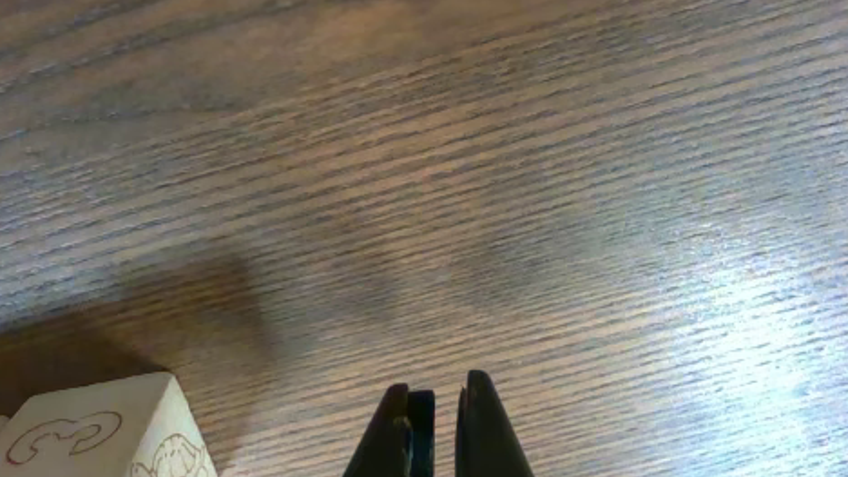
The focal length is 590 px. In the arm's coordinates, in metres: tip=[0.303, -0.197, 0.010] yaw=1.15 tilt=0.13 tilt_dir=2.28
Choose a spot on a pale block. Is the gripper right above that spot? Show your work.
Pale block: pixel (93, 463)
Where the gripper would land: (412, 347)
Gap right in the image ≈ -0.052 m
Gap up in the image ≈ -0.007 m
Image right, in the arm's axes = (cos(yaw), sin(yaw)) = (cos(1.15), sin(1.15)) = (0.408, 0.913)
Image up, in the arm's axes = (-sin(yaw), cos(yaw)) = (-0.913, 0.408)
Move = gap right × image right + gap up × image up = -0.052 × (0.408, 0.913) + (-0.007) × (-0.913, 0.408) = (-0.015, -0.050) m
Goal = tip + move = (0.303, -0.197) + (-0.015, -0.050) = (0.288, -0.247) m
Distance to move = √((-0.015)² + (-0.050)²) = 0.052 m
Lined up (within 0.02 m)? 0.052 ≥ 0.02, so no
